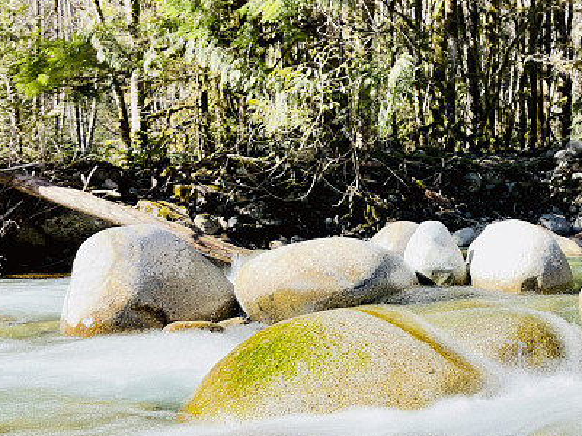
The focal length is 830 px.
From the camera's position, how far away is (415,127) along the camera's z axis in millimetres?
16448

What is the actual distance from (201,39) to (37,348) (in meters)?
7.10

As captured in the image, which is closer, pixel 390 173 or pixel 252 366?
pixel 252 366

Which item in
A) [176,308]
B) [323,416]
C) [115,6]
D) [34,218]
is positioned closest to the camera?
[323,416]

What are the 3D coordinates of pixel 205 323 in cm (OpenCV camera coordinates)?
(-62, 78, 621)

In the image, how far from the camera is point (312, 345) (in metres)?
4.33

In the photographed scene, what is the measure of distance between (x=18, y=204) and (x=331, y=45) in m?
4.64

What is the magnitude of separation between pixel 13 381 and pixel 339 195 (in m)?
8.14

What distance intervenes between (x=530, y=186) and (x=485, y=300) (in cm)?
827

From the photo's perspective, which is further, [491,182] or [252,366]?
[491,182]

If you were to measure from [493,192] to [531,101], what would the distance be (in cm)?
508

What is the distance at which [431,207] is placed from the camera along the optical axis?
1321 centimetres

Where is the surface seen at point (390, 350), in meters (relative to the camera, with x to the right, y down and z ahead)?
(0.52, 0.70, 4.29)

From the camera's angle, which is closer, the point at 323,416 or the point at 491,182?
the point at 323,416

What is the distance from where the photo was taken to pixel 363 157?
1240 centimetres

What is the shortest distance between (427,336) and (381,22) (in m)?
8.39

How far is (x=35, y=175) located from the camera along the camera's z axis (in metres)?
10.2

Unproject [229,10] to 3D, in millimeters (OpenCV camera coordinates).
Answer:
(-857, -2983, 12531)

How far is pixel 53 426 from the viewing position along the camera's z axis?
4157 millimetres

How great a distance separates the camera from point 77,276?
6687 millimetres

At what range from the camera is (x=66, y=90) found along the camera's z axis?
14237 millimetres

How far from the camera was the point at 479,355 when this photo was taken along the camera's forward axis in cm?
450

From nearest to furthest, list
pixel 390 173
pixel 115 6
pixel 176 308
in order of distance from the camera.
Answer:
pixel 176 308, pixel 390 173, pixel 115 6
